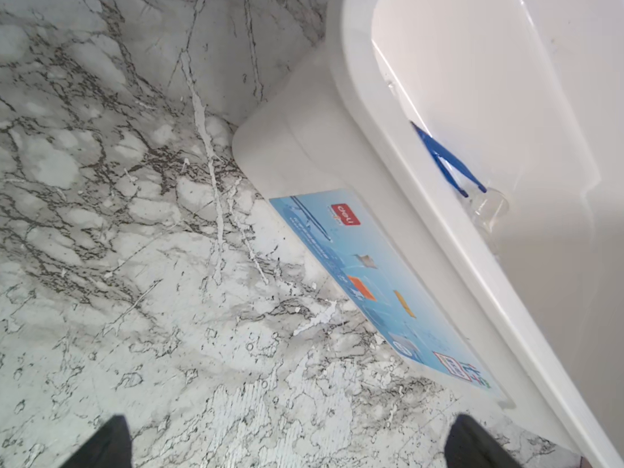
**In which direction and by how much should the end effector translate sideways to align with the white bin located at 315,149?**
Right 16 mm.

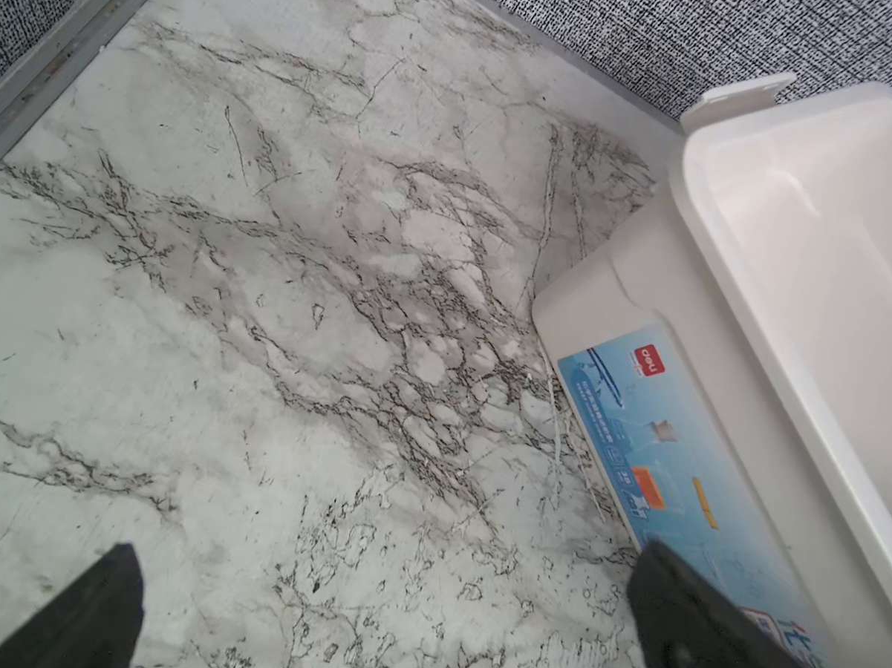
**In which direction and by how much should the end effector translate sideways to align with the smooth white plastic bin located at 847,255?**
Right 336 mm.

